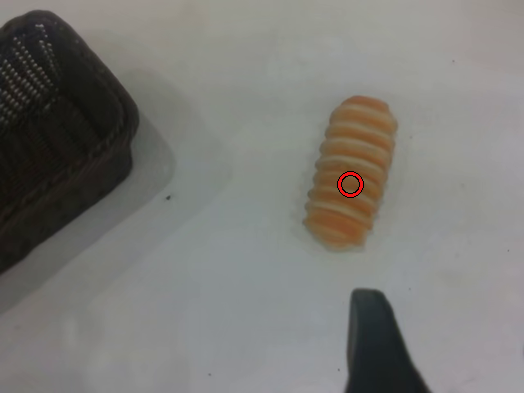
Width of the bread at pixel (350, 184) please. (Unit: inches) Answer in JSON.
{"estimate_in": 2.5}
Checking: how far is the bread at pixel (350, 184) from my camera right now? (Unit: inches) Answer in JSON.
{"estimate_in": 16.2}
